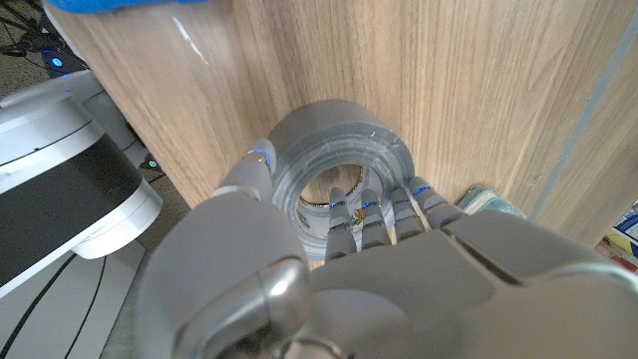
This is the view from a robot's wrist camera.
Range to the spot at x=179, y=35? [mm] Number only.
140
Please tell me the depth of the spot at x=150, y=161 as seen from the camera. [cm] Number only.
74.4
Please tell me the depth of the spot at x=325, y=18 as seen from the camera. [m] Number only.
0.153
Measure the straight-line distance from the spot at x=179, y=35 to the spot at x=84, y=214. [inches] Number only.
13.6
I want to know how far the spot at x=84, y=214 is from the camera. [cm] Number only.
32.8
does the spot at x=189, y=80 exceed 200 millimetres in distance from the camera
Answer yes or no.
No
